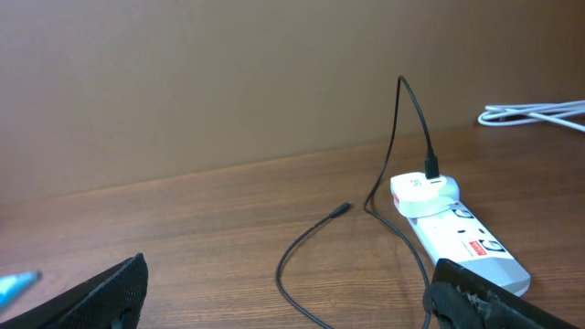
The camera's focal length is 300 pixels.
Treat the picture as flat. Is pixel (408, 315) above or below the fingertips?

Below

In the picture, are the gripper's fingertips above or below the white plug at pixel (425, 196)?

Below

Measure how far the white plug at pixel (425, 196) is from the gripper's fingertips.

Approx. 28.0 cm

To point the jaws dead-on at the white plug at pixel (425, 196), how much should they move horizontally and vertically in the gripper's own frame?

15.0 cm right, 10.0 cm down

